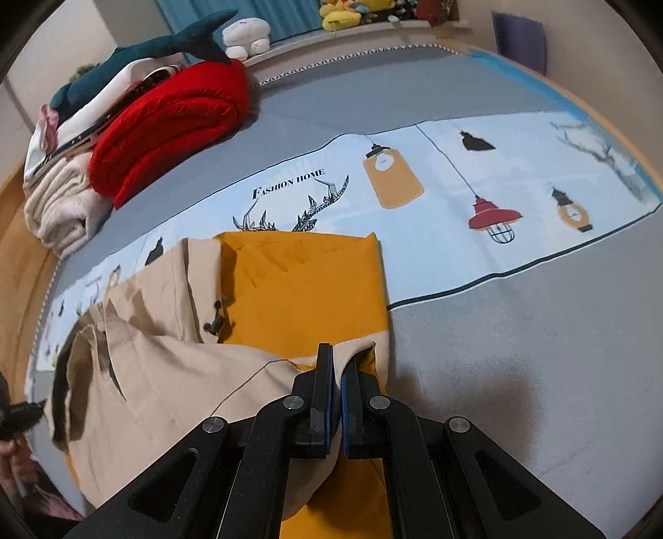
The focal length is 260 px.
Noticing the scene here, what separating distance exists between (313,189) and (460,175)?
209 millimetres

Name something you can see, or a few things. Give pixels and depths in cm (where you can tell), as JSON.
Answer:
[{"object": "folded red blanket", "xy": [172, 122], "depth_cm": 51.5}, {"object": "grey bed cover", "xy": [522, 341], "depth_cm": 18.1}, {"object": "coat", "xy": [163, 375]}, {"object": "plush shark", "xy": [163, 46]}]

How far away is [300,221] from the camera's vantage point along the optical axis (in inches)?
13.34

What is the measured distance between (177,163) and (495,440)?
35.29 inches

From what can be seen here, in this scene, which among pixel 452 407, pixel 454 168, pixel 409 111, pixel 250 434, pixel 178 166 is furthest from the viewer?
pixel 178 166

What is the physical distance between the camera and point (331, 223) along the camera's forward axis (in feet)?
1.05

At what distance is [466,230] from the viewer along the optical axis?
25.7cm

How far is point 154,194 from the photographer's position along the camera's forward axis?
58.5 centimetres

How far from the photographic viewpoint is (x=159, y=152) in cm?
57.5

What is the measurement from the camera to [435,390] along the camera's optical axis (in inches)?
7.31

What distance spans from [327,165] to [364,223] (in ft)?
0.49

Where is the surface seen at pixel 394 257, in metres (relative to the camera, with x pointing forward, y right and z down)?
(0.267, 0.065, -0.013)

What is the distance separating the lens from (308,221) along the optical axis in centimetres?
33.4

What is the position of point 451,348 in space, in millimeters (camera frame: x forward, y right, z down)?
(200, 103, 67)

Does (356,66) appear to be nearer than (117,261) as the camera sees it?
No

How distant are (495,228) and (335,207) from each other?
0.654 feet

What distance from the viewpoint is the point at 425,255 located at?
257 mm

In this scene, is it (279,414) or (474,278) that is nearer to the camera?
(279,414)
